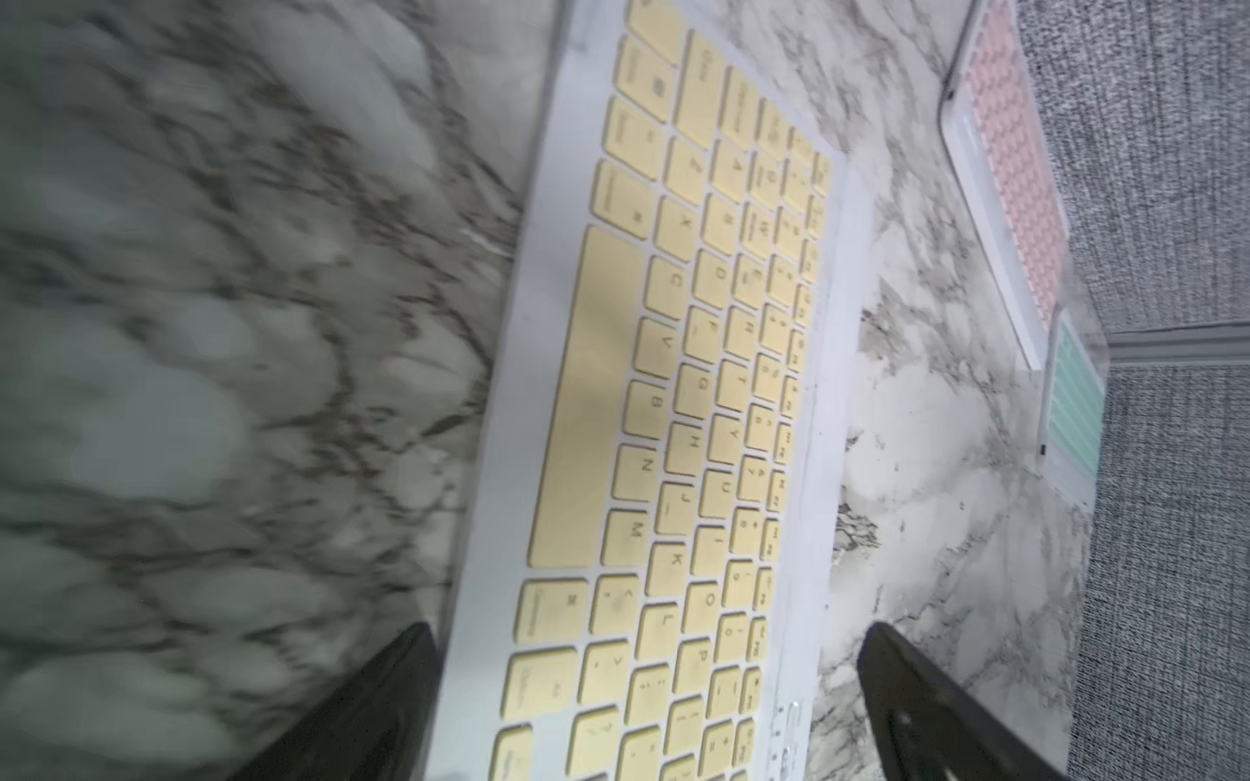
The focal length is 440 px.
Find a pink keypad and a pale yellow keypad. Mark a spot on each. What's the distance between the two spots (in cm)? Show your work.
Pink keypad: at (1004, 112), depth ~ 24.2 cm
Pale yellow keypad: at (644, 74), depth ~ 10.8 cm
Offset in the image plane ~ 21.4 cm
Depth offset = 24.2 - 10.8 = 13.4 cm
Total distance = sqrt(offset in the image plane**2 + depth offset**2) = sqrt(21.4**2 + 13.4**2) = 25.2 cm
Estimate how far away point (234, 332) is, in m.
0.068
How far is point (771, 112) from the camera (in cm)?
13.7
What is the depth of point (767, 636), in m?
0.146
